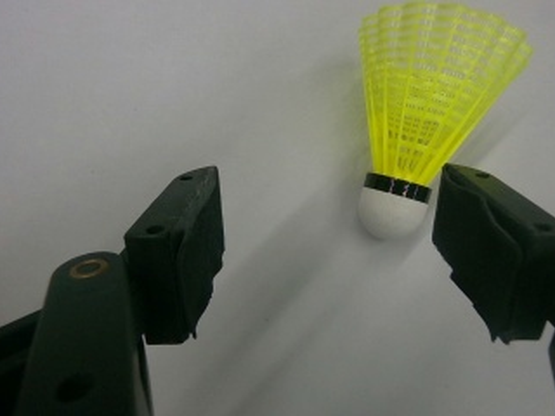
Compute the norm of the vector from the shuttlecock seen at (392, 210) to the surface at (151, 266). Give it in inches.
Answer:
4in.
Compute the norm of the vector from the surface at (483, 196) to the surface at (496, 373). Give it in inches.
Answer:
4in.
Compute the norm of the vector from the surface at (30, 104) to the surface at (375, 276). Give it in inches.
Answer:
7in.
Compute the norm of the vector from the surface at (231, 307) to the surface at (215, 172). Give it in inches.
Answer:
3in.
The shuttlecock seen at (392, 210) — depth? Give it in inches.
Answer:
5in.
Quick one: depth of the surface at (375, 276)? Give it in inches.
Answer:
6in.
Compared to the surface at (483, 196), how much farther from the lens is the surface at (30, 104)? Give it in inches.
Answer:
3in.
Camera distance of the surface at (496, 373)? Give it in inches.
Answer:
6in.
